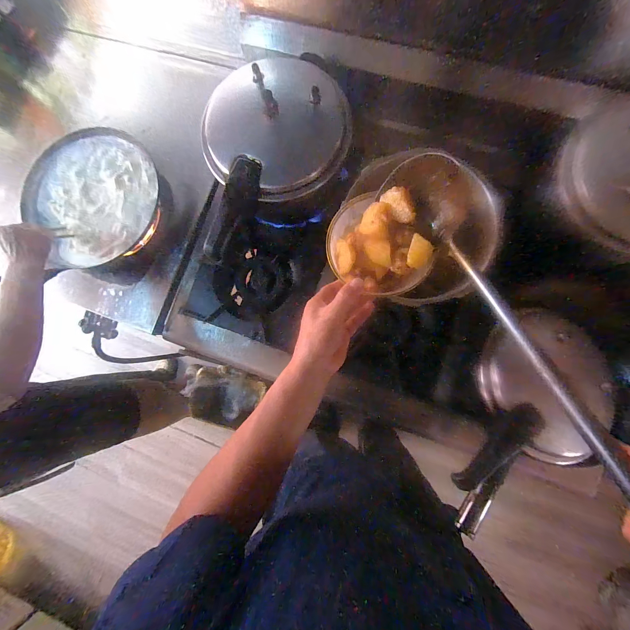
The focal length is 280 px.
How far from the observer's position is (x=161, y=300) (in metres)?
0.71

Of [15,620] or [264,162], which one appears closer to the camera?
[264,162]

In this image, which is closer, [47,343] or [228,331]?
[228,331]

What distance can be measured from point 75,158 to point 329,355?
84.9 centimetres

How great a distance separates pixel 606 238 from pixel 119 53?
1641 mm

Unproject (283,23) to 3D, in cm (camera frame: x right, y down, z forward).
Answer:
(-6.8, -62.4, 59.8)

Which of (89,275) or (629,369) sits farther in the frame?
(89,275)

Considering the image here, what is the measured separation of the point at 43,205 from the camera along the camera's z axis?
730 millimetres

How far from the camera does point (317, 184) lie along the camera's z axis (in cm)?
54.1

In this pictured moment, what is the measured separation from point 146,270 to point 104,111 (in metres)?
0.85

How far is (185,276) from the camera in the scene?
2.349 ft

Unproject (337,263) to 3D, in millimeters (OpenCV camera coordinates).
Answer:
(32, -75, 403)

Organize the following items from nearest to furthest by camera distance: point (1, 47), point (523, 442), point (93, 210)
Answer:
point (523, 442) → point (93, 210) → point (1, 47)

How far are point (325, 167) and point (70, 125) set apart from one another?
1.06 m

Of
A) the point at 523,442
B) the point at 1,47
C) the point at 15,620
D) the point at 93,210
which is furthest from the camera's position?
the point at 15,620

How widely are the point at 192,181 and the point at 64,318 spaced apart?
3.464ft

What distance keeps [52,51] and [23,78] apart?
12.8 centimetres

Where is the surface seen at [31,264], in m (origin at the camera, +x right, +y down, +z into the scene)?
(-0.541, -0.096, 0.533)

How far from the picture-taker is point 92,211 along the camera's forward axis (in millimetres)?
675

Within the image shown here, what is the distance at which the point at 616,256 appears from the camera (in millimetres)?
489

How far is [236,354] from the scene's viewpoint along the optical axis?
2.281ft

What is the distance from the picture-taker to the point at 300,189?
0.54 meters

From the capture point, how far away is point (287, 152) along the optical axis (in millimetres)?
510
